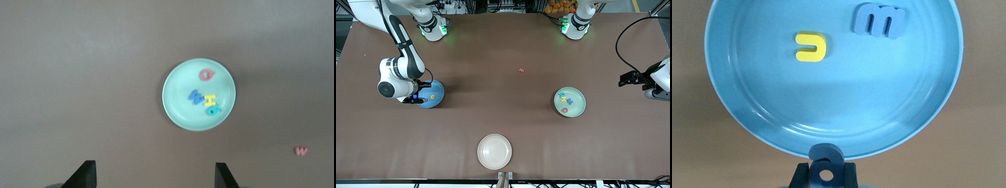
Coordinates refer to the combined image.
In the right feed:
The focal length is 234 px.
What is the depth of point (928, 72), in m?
0.201
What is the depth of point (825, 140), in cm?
24.2
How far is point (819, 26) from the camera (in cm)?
18.2
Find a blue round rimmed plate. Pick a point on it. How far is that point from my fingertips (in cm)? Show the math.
Where the fingertips would meet: at (826, 174), depth: about 16.4 cm
Blue round rimmed plate: at (833, 49), depth: about 19.3 cm
Ahead = object depth - fingertip depth = 19.3 - 16.4 = 2.9 cm
Right of the fingertips: about 0.4 cm
Down from the fingertips: about -9.3 cm
Distance = sqrt(ahead^2 + right^2 + down^2) = sqrt(2.9^2 + 0.4^2 + (-9.3)^2) = 9.7 cm
